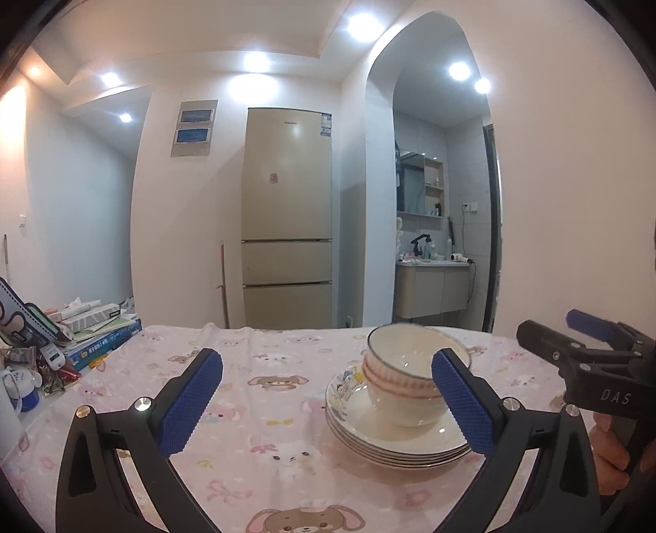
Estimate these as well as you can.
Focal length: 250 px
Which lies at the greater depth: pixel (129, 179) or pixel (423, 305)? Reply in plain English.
My answer is pixel (129, 179).

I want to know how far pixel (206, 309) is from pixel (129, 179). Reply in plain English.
Around 2.93 metres.

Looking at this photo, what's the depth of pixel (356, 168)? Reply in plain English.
Somewhere near 1.67 metres.

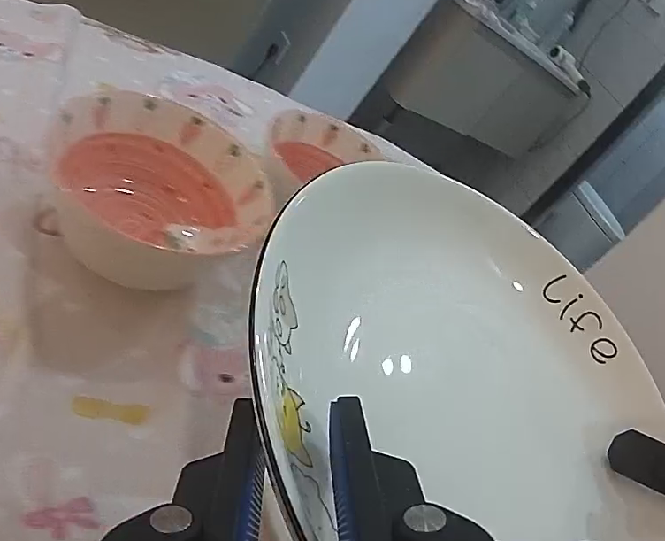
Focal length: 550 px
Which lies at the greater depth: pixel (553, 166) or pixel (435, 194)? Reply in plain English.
My answer is pixel (553, 166).

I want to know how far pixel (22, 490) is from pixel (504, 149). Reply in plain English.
Around 2.16 metres.

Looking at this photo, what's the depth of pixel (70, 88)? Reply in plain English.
Somewhere near 0.35 metres.

